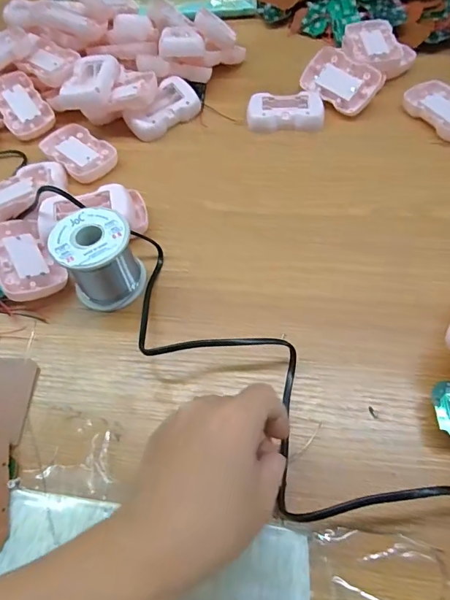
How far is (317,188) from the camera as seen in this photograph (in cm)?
43.5

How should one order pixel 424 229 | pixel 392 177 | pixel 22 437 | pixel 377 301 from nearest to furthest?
pixel 22 437
pixel 377 301
pixel 424 229
pixel 392 177

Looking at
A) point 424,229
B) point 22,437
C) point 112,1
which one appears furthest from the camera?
point 112,1

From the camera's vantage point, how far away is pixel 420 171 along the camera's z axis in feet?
1.427

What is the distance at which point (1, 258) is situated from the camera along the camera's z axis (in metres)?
0.374

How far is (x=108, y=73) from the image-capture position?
0.482 meters

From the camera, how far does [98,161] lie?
456mm

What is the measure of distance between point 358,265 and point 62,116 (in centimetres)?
39.1

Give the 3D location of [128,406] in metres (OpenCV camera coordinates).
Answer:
(-0.072, 0.080, 0.315)

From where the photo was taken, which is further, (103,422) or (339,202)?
(339,202)

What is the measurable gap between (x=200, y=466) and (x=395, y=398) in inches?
6.86

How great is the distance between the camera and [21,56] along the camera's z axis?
51.9 cm

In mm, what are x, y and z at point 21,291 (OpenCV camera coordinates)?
(-171, -7, 354)

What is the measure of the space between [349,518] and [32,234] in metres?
0.354

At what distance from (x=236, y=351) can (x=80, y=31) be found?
459 millimetres

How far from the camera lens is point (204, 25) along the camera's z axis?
0.518 metres

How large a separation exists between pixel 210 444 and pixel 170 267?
0.210 meters

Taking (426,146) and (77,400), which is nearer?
(77,400)

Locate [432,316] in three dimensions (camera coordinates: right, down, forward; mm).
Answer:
(166, 13, 336)

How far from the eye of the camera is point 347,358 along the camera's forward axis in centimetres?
32.6

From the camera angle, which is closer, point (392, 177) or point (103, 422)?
point (103, 422)

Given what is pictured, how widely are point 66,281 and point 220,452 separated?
9.47 inches

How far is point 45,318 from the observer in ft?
1.194
